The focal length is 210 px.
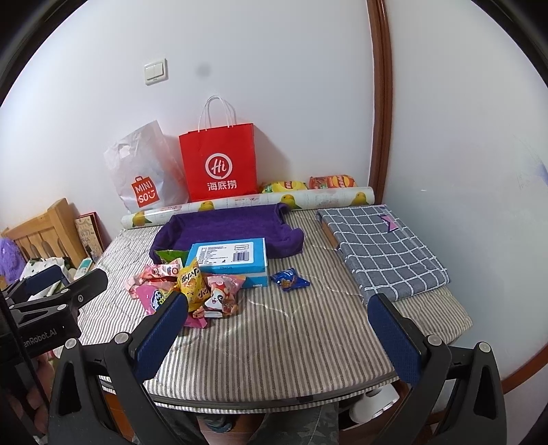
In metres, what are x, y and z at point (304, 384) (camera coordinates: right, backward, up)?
(0.035, -0.234, -0.208)

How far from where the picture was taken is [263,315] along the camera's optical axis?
33.8cm

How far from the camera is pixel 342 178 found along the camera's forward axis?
2.417 ft

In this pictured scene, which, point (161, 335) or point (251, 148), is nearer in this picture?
point (161, 335)

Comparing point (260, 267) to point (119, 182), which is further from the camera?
point (119, 182)

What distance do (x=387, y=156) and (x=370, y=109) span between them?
0.19 meters

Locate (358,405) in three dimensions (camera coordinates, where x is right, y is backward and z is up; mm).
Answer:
(226, -417, -490)

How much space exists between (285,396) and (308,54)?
0.87 meters

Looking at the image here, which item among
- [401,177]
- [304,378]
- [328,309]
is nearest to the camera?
[304,378]

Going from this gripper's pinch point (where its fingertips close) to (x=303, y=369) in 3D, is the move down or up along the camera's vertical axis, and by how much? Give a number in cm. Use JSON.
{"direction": "down", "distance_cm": 15.8}

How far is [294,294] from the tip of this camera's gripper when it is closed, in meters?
0.26

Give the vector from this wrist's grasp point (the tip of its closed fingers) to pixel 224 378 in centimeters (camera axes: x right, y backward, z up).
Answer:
(-7.7, -11.0, -16.8)

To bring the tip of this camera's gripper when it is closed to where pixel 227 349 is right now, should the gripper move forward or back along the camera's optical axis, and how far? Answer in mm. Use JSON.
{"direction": "forward", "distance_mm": 153}

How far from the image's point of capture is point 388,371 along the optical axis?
9.01 inches

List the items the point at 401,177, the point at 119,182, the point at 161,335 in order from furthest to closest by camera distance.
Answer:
the point at 401,177 → the point at 119,182 → the point at 161,335

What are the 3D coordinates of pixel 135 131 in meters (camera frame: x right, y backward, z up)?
(-0.417, -0.456, 0.294)

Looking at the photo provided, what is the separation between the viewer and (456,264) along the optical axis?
1.344 ft

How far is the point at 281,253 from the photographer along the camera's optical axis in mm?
461

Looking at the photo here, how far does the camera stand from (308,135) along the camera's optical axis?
27.12 inches

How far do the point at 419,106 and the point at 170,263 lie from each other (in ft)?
2.57

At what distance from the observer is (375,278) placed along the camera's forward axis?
0.36 m

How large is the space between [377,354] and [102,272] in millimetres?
354

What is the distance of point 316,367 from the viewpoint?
0.837 ft

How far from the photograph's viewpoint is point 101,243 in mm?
760

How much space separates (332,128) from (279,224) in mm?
420

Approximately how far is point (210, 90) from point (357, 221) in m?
0.62

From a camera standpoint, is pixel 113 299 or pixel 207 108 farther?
pixel 207 108
